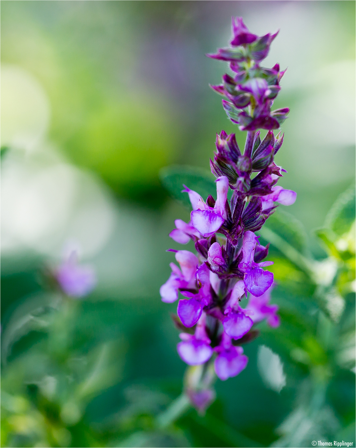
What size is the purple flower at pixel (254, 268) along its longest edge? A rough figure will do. 1 cm.
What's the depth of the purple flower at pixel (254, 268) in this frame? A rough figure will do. 11 cm.
